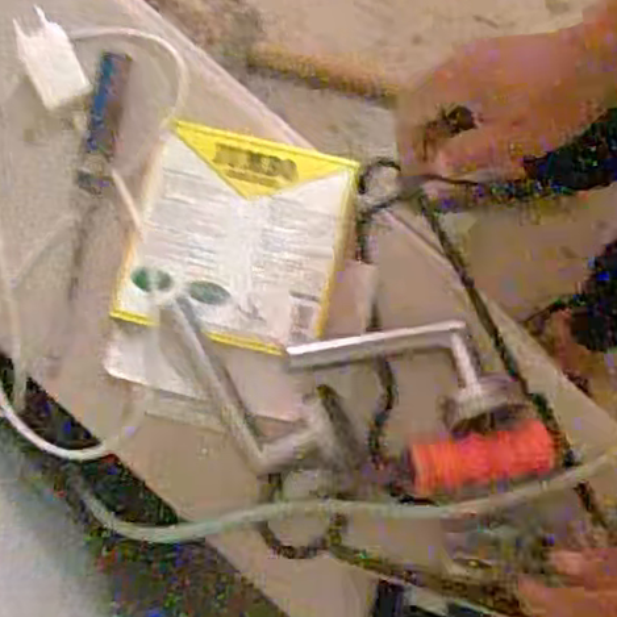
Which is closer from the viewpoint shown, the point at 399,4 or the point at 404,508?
the point at 404,508

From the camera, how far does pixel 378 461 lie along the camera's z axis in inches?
22.39

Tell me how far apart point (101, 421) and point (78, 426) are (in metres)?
0.016

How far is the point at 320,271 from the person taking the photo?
1.872ft

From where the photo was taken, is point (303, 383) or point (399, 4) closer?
point (303, 383)

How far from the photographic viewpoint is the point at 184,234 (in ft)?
1.886

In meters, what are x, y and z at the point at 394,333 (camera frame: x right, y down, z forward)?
(0.054, 0.015, 0.566)

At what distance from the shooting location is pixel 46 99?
0.574 meters

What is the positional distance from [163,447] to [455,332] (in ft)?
0.656

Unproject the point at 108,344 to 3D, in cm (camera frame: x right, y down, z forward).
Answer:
(-12.8, 2.2, 58.0)

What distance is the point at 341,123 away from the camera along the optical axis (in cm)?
110.7

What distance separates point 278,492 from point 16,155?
0.278 metres

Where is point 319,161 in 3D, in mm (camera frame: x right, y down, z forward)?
(7, -97, 580)

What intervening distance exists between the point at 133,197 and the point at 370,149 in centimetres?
58.8

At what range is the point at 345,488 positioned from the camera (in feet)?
1.860

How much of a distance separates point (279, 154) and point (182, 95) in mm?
76

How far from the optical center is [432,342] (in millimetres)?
573

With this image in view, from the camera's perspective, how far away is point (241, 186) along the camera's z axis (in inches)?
22.81

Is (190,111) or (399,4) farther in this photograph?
(399,4)

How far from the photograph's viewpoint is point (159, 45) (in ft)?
1.966

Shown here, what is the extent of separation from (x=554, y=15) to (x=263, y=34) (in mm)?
380
